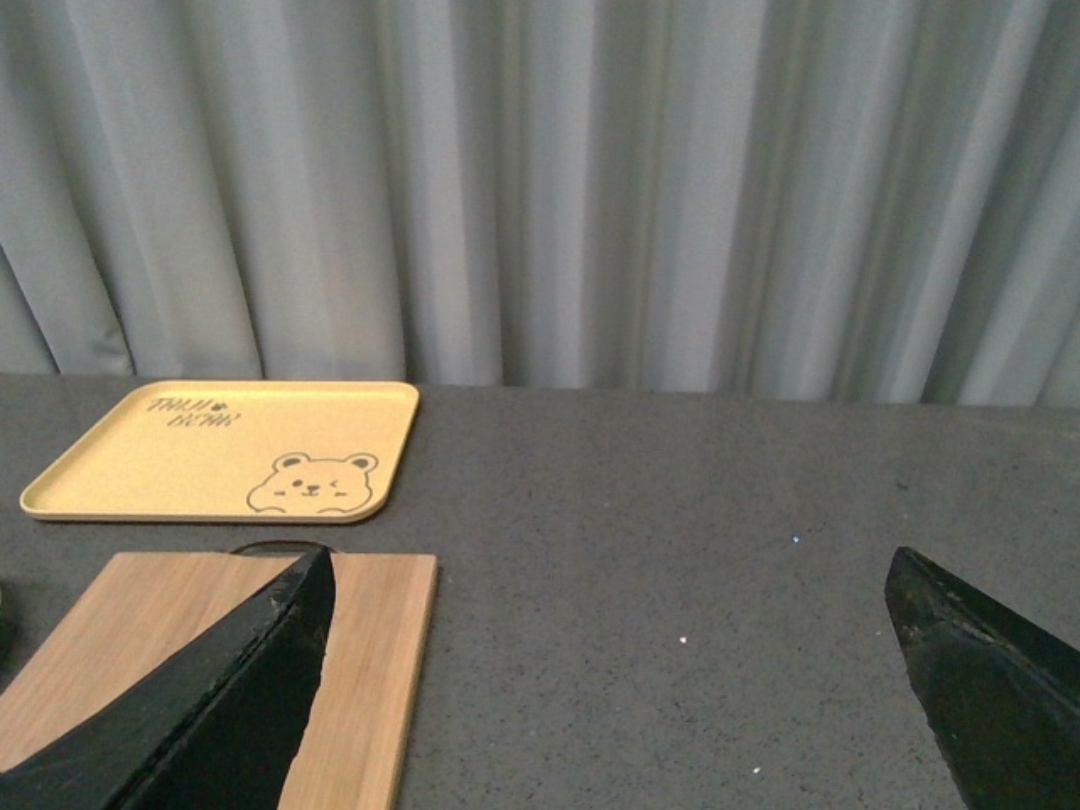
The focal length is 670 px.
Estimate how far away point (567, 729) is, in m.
0.385
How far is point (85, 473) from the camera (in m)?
0.613
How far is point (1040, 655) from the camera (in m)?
0.075
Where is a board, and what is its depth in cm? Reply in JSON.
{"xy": [380, 657], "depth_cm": 40.6}
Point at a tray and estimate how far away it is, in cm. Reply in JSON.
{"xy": [220, 449], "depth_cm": 64.6}
